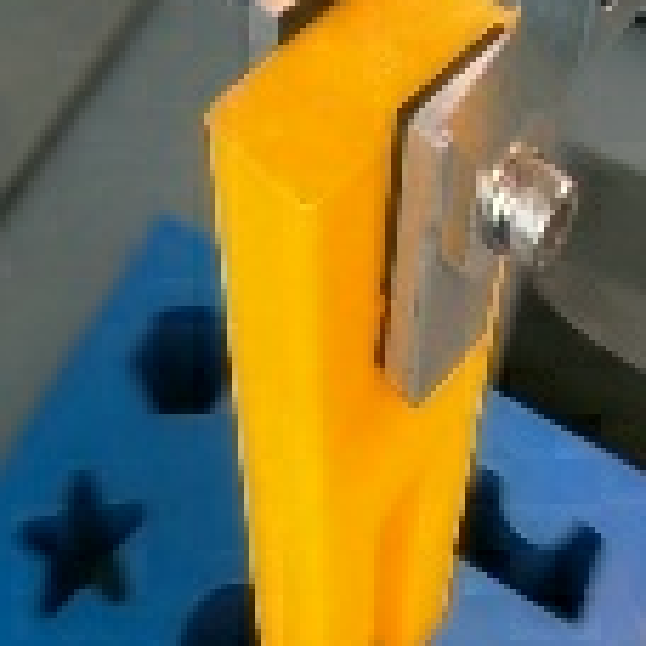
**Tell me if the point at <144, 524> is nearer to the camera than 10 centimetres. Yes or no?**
No.

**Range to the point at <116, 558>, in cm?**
32.1 centimetres.

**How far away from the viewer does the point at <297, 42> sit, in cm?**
13.4 centimetres.

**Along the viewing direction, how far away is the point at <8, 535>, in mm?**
307 millimetres.

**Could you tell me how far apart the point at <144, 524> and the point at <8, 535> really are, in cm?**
4.8 centimetres.

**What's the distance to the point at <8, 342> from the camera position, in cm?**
40.6 centimetres.

